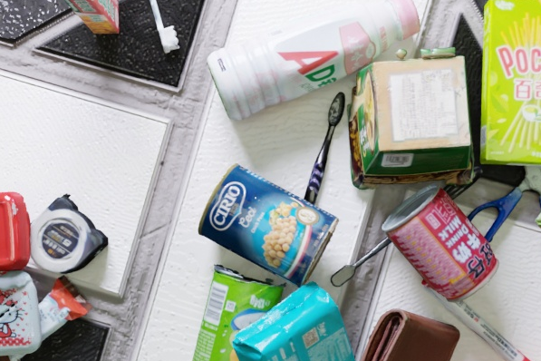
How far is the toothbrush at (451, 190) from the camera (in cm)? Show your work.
Opposite edges: (332, 283), (481, 169)
Physical size across the view ≈ 18.0 cm
Size in pixels = sqrt((481 - 332)^2 + (283 - 169)^2) = 188 px
Focal length ≈ 830 px
Depth = focal length * physical size / size in pixels = 830 * 18.0 / 188 = 79.5 cm
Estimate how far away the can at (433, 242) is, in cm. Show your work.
Opposite edges: (403, 200), (477, 287)
Physical size across the view ≈ 10.4 cm
Size in pixels = sqrt((477 - 403)^2 + (287 - 200)^2) = 114 px
Depth = focal length * physical size / size in pixels = 830 * 10.4 / 114 = 75.7 cm
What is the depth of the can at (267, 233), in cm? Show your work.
Opposite edges: (211, 194), (322, 253)
Physical size across the view ≈ 11.6 cm
Size in pixels = sqrt((322 - 211)^2 + (253 - 194)^2) = 126 px
Depth = focal length * physical size / size in pixels = 830 * 11.6 / 126 = 76.4 cm
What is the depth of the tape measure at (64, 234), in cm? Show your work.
Opposite edges: (35, 265), (88, 217)
Physical size across the view ≈ 6.8 cm
Size in pixels = sqrt((88 - 35)^2 + (265 - 217)^2) = 72 px
Depth = focal length * physical size / size in pixels = 830 * 6.8 / 72 = 78.4 cm
